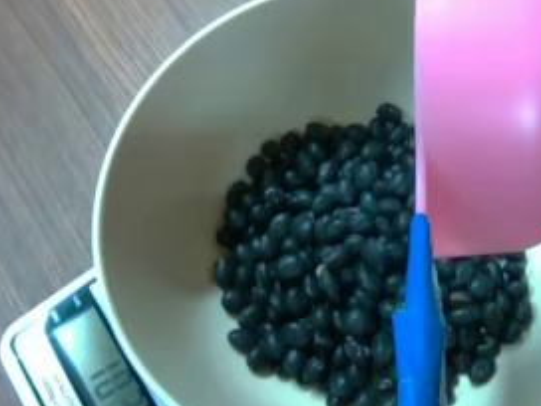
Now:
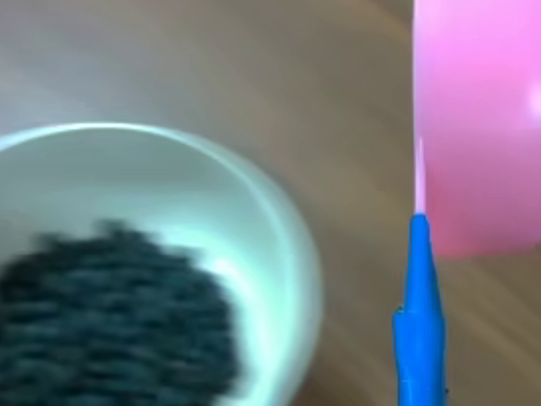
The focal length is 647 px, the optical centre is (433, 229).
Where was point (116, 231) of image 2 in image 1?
[390, 121]
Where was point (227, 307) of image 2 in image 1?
hidden
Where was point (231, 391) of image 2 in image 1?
[508, 339]
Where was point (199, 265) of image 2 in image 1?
hidden
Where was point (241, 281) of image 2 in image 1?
hidden
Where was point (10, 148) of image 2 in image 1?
[293, 2]
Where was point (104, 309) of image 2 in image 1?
[372, 213]
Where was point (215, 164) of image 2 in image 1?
hidden
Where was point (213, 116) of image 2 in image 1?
out of view
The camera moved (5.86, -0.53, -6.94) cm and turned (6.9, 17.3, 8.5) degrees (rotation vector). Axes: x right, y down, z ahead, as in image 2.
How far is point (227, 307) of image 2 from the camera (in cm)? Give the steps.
In image 1: hidden, so can't triangulate
Estimated depth ≈ 31.9 cm
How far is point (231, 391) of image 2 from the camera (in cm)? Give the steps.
In image 1: (508, 339)
Lens distortion: small
Corrected for the turn = (508, 339) rotated by (-6.9, -17.3, -8.5) degrees = (333, 425)
Parallax in x = 333 - 231 = 102 px
Pixels from centre = 333 - 433 = -100 px
Depth = (focal length × move right - pixels from centre × move ahead) / parallax = (647 × 5.86 - (-100) × (-6.94)) / 102 = (3791.42 - 694) / 102 = 3097.42 / 102 = 30.4 cm
